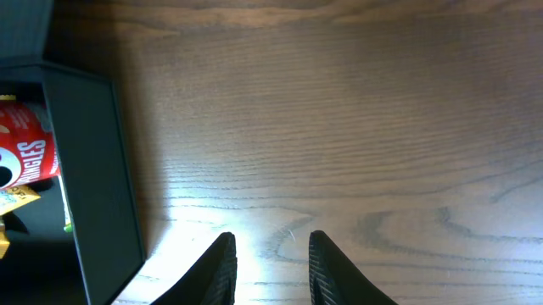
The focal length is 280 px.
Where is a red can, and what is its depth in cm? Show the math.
Location: (29, 160)
Edges: (29, 102), (29, 182)
Size in the image = 182 - 102 = 80 px
Real size ≈ 6.2 cm
Depth = focal length × real size / size in the image = 280 × 6.2 / 80 = 21.7 cm
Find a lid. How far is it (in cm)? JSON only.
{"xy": [25, 13], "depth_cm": 18.1}
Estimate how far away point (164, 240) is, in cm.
26.9
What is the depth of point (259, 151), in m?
0.26
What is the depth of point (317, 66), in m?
0.25
